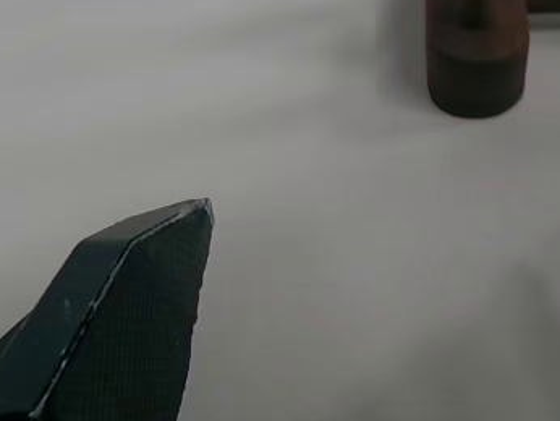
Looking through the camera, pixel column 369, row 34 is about 16.7 cm away.
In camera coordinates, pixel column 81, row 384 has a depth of 6.6 cm.
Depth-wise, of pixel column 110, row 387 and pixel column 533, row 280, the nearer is pixel column 110, row 387.
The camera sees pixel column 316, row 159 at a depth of 14.5 cm.
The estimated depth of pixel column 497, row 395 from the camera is 10.8 cm.
